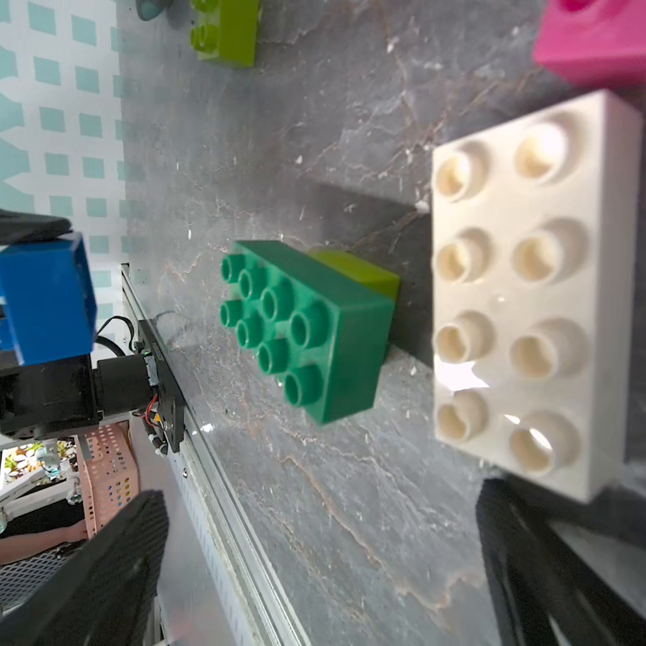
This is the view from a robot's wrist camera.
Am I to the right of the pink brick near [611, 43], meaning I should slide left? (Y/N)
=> N.
